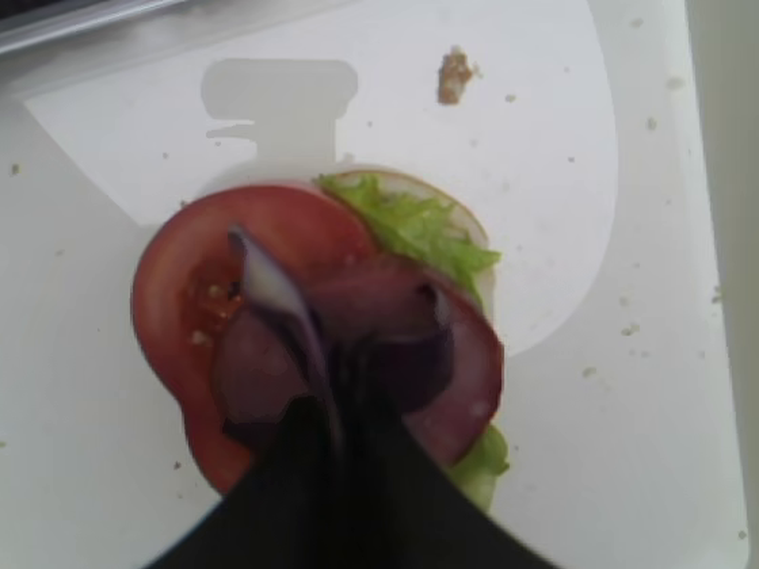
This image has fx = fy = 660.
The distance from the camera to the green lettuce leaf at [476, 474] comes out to 16 centimetres.
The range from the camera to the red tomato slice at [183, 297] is 15 centimetres.
